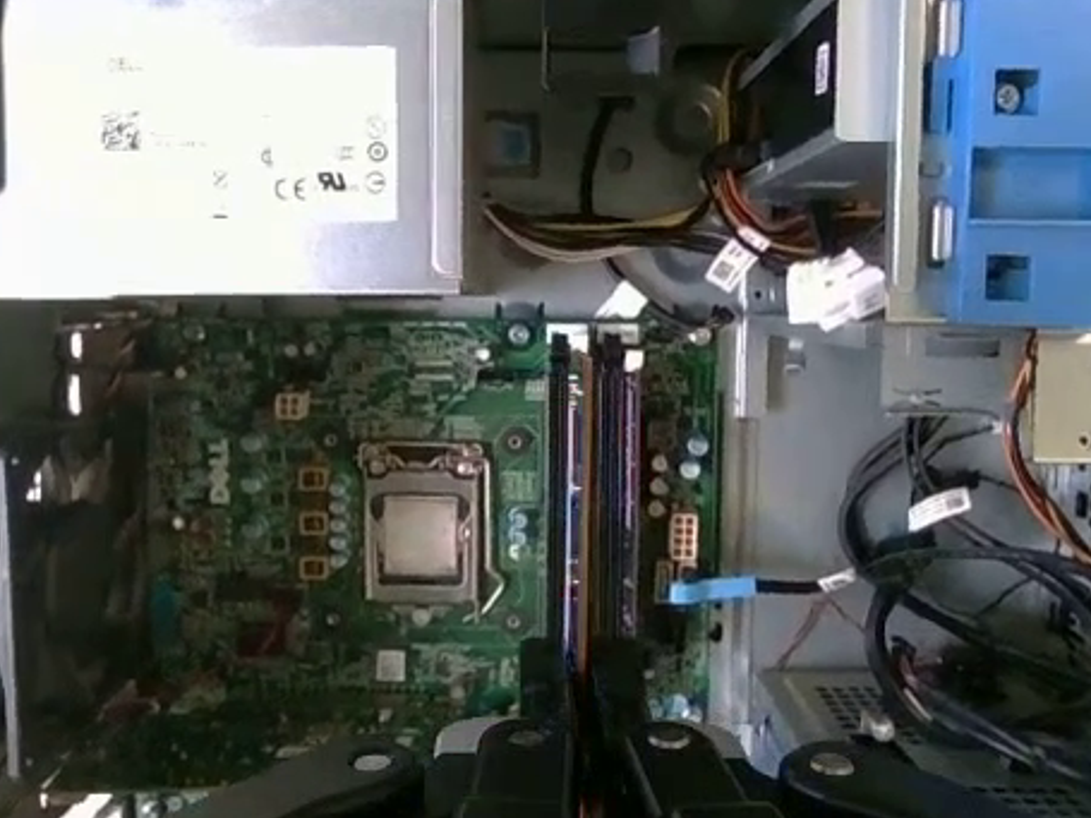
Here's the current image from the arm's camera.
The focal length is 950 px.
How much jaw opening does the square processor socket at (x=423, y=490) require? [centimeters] 4.9 cm
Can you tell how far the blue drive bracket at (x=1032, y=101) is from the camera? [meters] 0.221 m
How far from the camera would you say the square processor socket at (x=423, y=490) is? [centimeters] 38.2 cm
